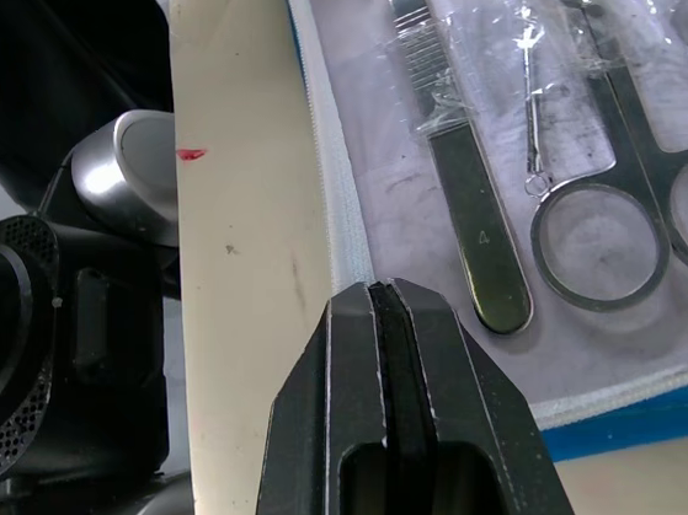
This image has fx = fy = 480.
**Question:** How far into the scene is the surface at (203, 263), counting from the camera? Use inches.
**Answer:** 5 inches

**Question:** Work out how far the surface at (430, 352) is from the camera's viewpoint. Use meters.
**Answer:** 0.07 meters

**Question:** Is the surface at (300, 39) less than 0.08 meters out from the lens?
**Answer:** Nope

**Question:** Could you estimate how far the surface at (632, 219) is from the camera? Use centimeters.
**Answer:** 10 centimeters

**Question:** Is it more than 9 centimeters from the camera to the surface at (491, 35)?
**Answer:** Yep

